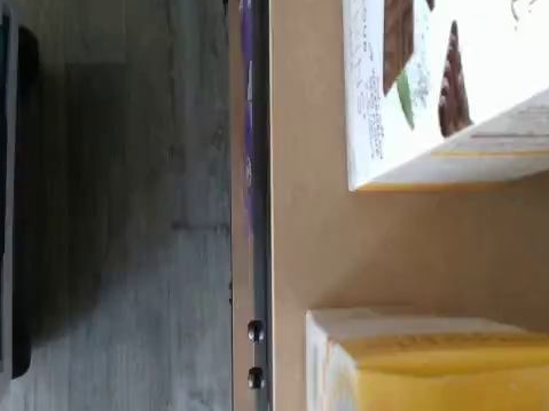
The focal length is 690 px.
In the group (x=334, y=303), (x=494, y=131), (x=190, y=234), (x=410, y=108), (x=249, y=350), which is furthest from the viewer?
(x=190, y=234)

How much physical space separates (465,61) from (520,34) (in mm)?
24

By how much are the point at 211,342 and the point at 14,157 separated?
39.1 cm

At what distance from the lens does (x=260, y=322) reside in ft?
0.980

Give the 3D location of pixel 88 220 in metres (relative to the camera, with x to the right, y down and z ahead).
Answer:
(-0.262, 0.021, 0.969)

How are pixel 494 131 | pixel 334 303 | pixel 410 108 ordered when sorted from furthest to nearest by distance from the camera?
pixel 334 303
pixel 410 108
pixel 494 131

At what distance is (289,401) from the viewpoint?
0.837ft

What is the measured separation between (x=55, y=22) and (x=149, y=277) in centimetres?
39.2

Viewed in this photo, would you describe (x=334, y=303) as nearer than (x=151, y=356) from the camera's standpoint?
Yes

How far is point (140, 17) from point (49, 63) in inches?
5.75

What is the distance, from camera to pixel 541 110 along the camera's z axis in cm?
12.0

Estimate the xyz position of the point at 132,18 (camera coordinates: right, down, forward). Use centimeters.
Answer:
(-20.7, -27.2, 100.1)

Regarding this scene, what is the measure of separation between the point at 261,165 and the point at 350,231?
5.4cm

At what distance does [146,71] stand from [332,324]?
0.849 meters

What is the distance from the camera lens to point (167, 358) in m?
0.961

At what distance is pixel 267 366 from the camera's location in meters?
0.276

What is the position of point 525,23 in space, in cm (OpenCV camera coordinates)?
(3.9, -2.8, 10.8)

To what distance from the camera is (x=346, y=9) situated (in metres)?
0.257

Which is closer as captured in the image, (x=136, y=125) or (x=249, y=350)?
(x=249, y=350)

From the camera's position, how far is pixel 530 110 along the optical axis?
4.74 inches

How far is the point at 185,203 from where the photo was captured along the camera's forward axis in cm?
98.3

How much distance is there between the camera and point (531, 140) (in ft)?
0.498

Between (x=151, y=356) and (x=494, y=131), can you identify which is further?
(x=151, y=356)
